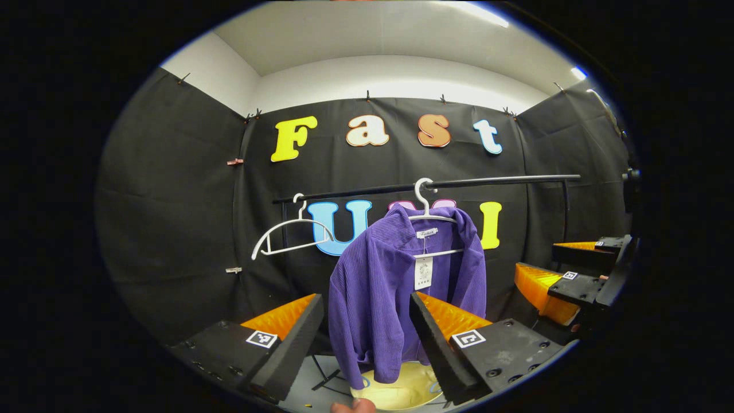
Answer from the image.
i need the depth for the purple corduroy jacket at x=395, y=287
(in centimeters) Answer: 39.9cm
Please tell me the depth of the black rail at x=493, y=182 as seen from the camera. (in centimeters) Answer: 32.8cm
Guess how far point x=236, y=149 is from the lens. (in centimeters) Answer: 89.2cm
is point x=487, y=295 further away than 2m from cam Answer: No
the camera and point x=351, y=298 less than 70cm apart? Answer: Yes
